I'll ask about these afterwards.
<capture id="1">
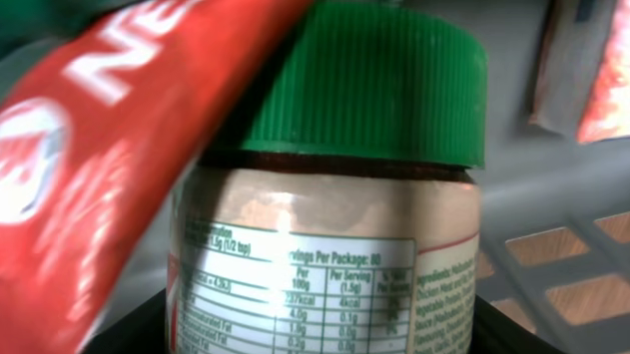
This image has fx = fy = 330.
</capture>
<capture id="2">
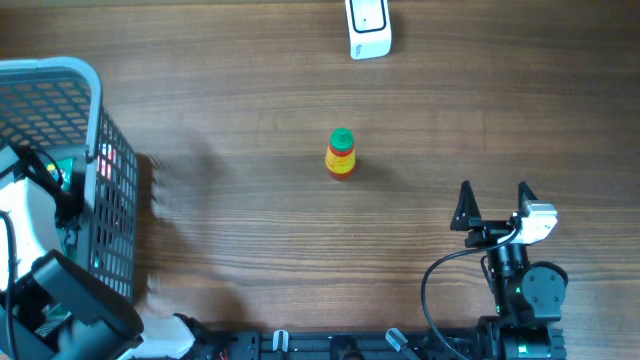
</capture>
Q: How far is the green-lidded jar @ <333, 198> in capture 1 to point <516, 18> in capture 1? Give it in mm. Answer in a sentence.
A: I'd say 106 millimetres.
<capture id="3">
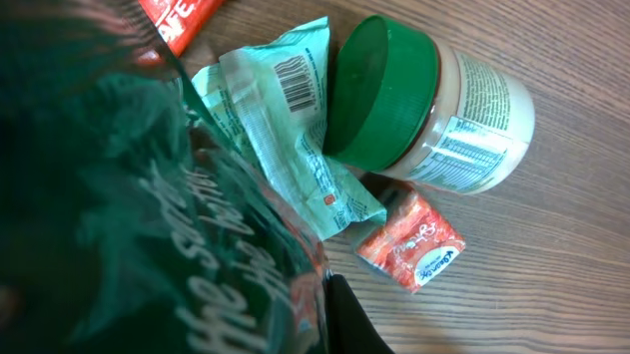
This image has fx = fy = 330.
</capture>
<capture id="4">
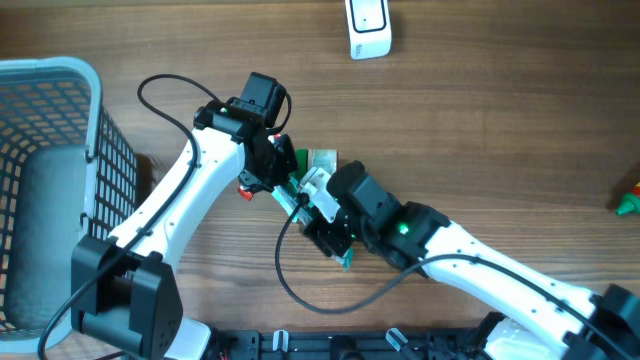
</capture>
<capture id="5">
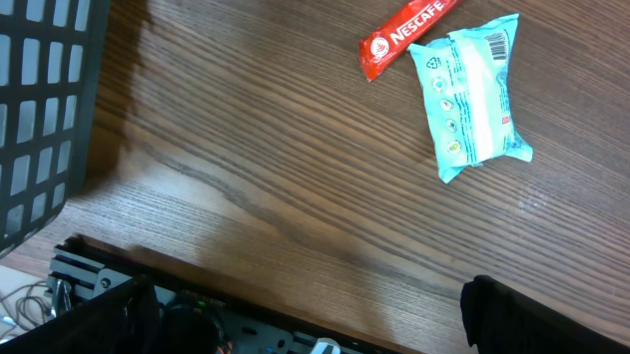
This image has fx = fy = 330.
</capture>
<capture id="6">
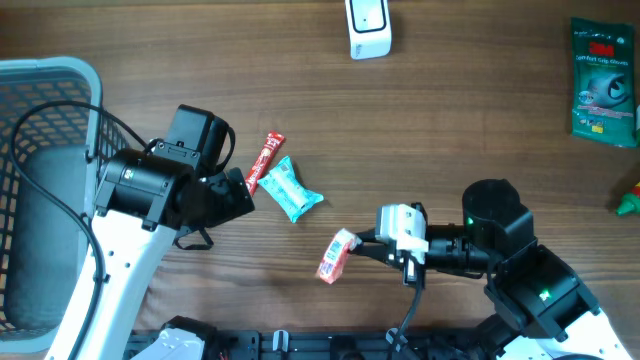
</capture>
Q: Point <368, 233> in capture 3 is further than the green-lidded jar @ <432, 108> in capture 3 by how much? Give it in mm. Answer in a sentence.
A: My estimate is 75 millimetres.
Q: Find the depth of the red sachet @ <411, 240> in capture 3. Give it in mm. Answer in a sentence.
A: The red sachet @ <411, 240> in capture 3 sits about 213 millimetres away.
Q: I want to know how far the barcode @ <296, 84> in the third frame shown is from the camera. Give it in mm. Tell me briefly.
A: 140 millimetres or so.
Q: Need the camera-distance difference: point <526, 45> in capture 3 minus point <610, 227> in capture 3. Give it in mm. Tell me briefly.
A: -101 millimetres.
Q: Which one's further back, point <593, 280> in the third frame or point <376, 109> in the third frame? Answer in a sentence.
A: The more distant is point <593, 280> in the third frame.
